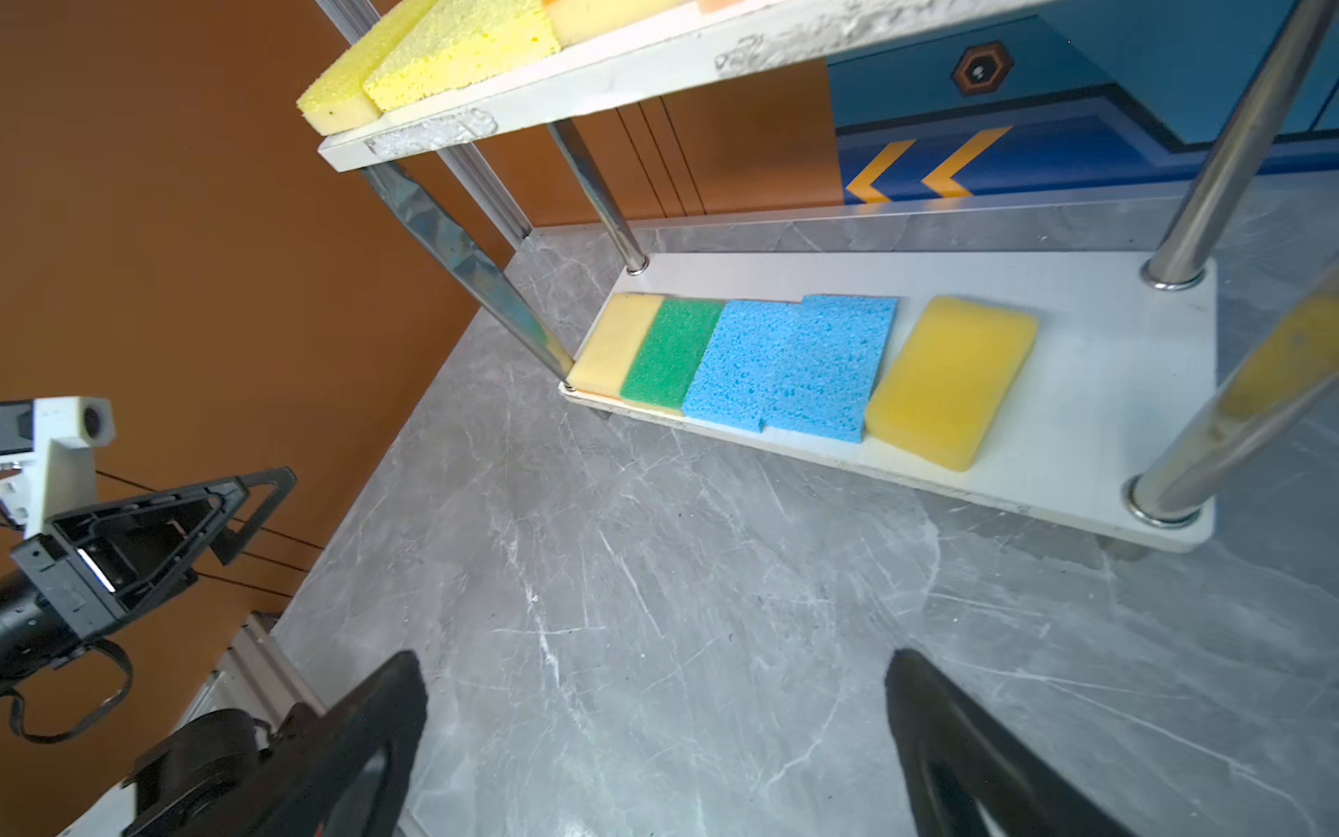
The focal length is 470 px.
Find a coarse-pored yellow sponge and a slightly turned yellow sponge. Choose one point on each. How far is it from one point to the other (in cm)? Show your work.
Coarse-pored yellow sponge: pixel (471, 39), depth ≈ 20.6 cm
Slightly turned yellow sponge: pixel (941, 390), depth ≈ 31.5 cm
Difference in the image plane ≈ 30.8 cm
Depth difference = 31.5 - 20.6 = 10.9 cm
Total distance = √(difference in the image plane² + depth difference²) = √(30.8² + 10.9²) = 32.7 cm
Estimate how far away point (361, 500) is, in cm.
69.7
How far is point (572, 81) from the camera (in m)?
0.179
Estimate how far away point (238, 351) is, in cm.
62.6
